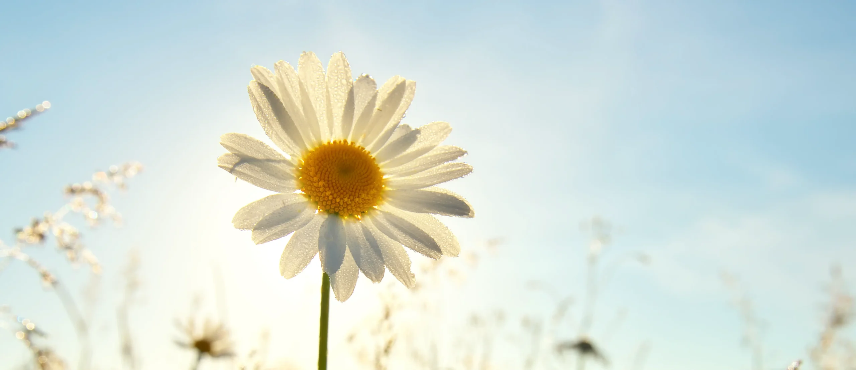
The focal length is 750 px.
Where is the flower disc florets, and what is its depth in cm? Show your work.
Pixel: (341, 178)
Opposite edges: (301, 161), (381, 194)
Apparent size = √((381 − 301)² + (194 − 161)²) = 87 px
True size ≈ 1.7 cm
Depth = focal length × true size ÷ apparent size = 750 × 1.7 ÷ 87 = 14.7 cm
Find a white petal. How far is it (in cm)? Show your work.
Pixel: (314, 93)
Opposite edges: (307, 51), (322, 141)
Apparent size = √((322 − 307)² + (141 − 51)²) = 91 px
True size ≈ 1.7 cm
Depth = focal length × true size ÷ apparent size = 750 × 1.7 ÷ 91 = 14.0 cm
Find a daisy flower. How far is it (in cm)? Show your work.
Pixel: (345, 172)
Opposite edges: (249, 85), (437, 258)
Apparent size = √((437 − 249)² + (258 − 85)²) = 255 px
True size ≈ 4.9 cm
Depth = focal length × true size ÷ apparent size = 750 × 4.9 ÷ 255 = 14.4 cm
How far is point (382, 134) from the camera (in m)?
0.150
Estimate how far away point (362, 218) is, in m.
0.148
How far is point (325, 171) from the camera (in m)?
0.148
